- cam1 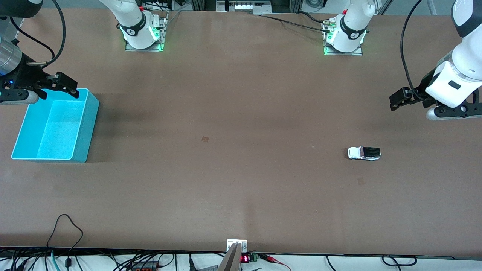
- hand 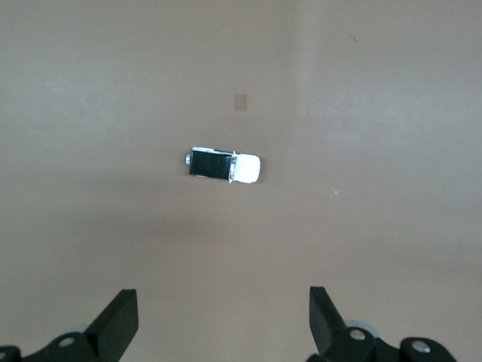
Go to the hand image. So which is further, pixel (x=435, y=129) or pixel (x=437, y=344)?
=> The more distant is pixel (x=435, y=129).
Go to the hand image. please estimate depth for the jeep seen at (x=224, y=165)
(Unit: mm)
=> 523 mm or so.
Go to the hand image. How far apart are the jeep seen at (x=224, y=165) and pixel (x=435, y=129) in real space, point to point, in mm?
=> I get 391 mm.
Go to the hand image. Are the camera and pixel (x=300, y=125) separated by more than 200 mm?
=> Yes.
